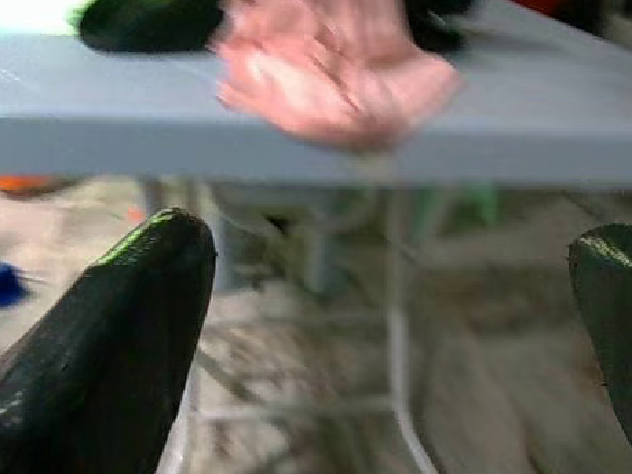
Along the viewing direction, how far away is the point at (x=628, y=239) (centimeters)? Maybe 8.6 cm.
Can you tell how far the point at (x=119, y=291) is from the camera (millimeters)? Depth: 70 mm.
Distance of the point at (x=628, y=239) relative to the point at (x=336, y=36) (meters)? Somewhere around 0.335 m.
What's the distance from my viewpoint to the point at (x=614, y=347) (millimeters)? About 85 mm from the camera.
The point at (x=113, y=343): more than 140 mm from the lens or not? No
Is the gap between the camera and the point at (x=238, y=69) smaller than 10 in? No
